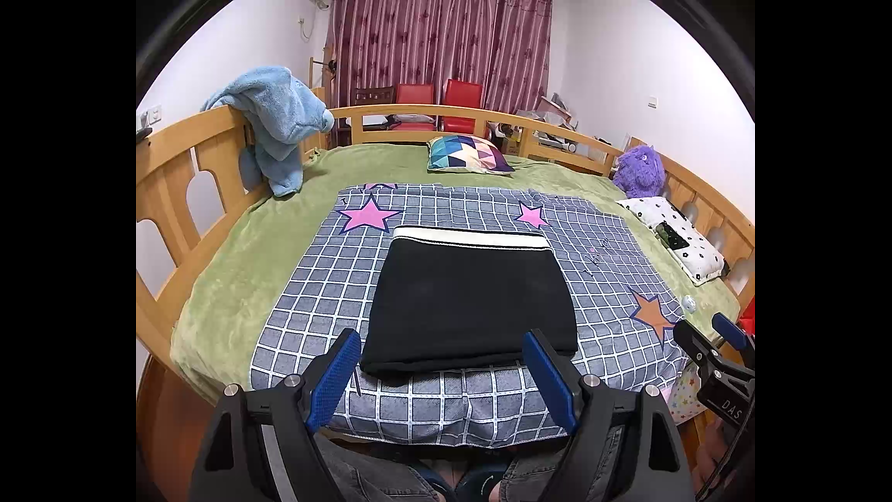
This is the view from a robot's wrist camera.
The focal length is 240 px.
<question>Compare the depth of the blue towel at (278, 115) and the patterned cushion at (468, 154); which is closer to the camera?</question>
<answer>The blue towel</answer>
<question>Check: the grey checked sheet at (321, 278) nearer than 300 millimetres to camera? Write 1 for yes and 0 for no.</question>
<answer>0</answer>
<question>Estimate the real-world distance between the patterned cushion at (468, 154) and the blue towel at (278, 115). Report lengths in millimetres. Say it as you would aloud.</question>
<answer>Seven hundred forty-three millimetres</answer>
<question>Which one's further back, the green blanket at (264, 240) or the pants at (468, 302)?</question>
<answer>The green blanket</answer>
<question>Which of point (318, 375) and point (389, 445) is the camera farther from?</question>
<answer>Point (389, 445)</answer>
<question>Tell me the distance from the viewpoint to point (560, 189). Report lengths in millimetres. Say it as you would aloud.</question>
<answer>Nine hundred fifty-one millimetres</answer>
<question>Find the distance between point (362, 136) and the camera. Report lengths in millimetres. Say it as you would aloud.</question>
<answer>One thousand ninety-four millimetres</answer>
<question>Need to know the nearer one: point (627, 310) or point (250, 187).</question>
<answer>Point (627, 310)</answer>
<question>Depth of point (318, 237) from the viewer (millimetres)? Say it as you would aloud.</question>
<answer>Five hundred twenty-one millimetres</answer>
